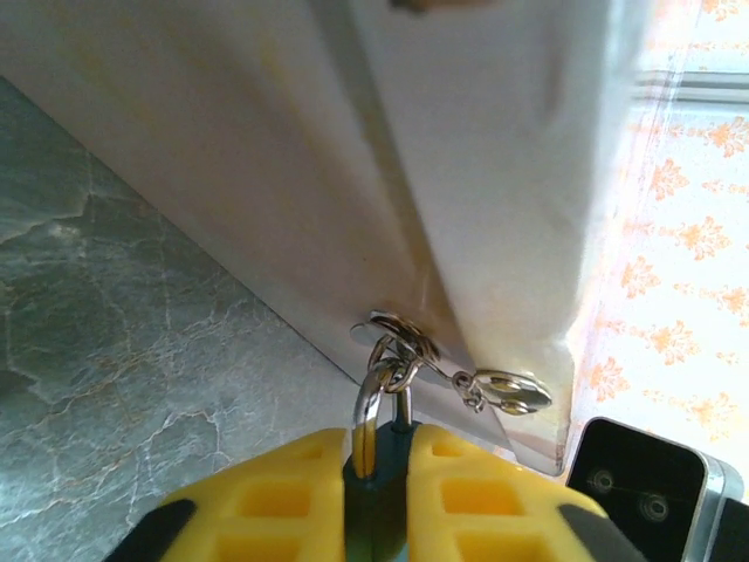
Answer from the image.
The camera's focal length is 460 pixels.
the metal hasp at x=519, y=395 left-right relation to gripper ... right
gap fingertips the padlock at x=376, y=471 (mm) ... 15
